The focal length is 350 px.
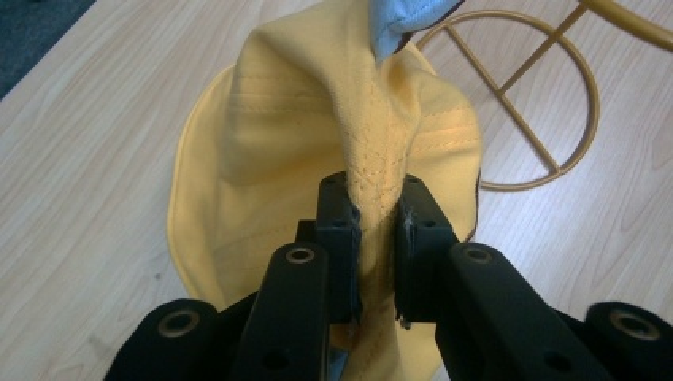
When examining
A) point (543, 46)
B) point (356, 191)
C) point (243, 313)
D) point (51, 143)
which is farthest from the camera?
point (51, 143)

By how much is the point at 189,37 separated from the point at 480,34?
0.252 metres

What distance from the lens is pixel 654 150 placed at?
27.2cm

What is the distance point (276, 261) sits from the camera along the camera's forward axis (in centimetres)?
7.2

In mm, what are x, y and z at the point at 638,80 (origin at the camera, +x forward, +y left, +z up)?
(284, -251, 92)

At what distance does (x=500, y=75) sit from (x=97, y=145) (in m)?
0.339

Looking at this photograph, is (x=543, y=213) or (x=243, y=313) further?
(x=543, y=213)

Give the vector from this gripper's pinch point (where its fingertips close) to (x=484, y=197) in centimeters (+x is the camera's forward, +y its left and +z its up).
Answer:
(15.3, -10.5, 0.2)

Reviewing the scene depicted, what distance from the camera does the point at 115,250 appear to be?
10.38 inches

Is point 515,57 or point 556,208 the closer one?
point 556,208

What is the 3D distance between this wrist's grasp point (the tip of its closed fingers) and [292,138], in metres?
0.056

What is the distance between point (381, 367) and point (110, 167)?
10.87 inches

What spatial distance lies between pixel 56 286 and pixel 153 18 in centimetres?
23.6

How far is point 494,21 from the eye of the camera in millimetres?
297

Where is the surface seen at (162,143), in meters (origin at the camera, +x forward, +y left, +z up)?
(0.281, 0.142, 0.039)

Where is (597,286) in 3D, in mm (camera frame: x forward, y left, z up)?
(252, -193, -71)

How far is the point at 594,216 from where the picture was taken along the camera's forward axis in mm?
262

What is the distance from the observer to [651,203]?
10.37 inches

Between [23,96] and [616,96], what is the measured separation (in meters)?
0.498

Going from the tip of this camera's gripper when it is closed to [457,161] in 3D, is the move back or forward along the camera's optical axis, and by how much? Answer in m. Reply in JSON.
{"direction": "forward", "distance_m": 0.024}

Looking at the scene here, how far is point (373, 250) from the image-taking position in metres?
0.091

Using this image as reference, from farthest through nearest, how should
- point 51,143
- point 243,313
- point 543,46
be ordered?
1. point 51,143
2. point 543,46
3. point 243,313

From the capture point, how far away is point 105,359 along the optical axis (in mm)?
248

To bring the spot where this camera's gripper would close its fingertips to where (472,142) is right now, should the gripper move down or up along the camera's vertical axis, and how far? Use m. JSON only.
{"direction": "up", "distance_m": 0.027}

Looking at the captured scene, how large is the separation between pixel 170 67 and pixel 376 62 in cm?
26.3

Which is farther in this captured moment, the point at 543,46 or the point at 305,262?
the point at 543,46

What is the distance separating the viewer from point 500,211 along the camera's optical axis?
264 millimetres
